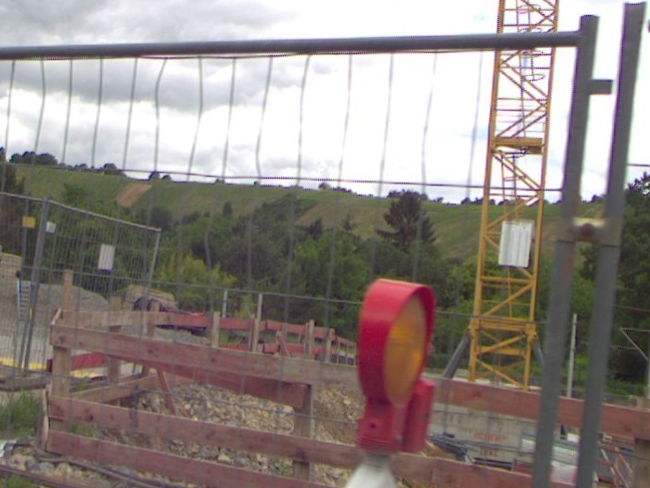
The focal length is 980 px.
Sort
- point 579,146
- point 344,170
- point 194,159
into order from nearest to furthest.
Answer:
point 579,146
point 344,170
point 194,159

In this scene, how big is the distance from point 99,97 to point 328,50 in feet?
2.19

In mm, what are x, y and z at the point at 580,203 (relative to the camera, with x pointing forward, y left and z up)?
(2235, -548, 84)

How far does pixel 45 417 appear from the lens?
782cm

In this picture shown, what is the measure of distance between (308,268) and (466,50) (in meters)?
74.3

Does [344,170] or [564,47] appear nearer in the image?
[564,47]

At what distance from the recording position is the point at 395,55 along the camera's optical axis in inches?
93.0

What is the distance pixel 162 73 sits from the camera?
103 inches

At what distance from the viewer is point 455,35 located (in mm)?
2321

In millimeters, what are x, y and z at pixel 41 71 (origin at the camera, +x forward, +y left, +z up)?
(2710, 798, 468)

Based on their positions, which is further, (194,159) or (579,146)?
(194,159)

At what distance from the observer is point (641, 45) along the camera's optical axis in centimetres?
221

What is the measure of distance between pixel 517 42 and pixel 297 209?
0.64 meters

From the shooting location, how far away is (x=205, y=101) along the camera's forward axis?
98.7 inches

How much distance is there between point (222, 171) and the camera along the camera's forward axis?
8.38 ft

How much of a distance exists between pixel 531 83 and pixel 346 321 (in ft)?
240

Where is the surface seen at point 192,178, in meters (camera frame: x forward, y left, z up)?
(2.57, 0.35, 0.17)

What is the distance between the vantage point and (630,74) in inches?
87.5

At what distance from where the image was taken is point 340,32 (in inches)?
92.5

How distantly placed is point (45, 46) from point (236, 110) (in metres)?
0.63

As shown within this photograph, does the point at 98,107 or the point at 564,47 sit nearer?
the point at 564,47

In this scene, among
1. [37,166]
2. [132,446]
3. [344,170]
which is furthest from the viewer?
[132,446]

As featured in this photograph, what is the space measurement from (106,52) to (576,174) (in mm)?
1283
